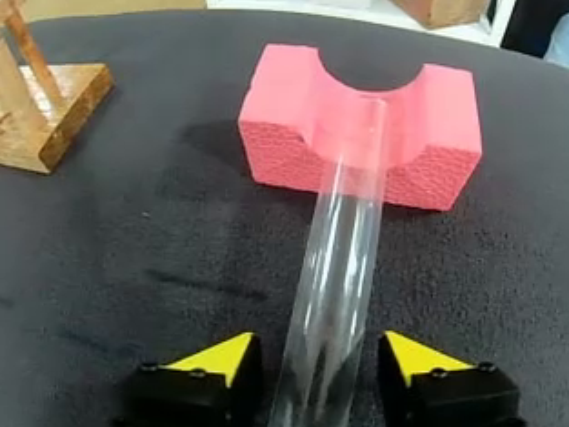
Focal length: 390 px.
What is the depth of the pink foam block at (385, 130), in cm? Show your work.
True size ~ 8.0 cm
Endpoints: (241, 110), (482, 144)
Apparent size = sqrt((482 - 241)**2 + (144 - 110)**2) = 243 px
Distance from the camera = focal length * true size / apparent size = 390 * 8.0 / 243 = 12.8 cm
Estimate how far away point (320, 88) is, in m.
0.137
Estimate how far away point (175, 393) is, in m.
0.068
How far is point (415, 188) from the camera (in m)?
0.137
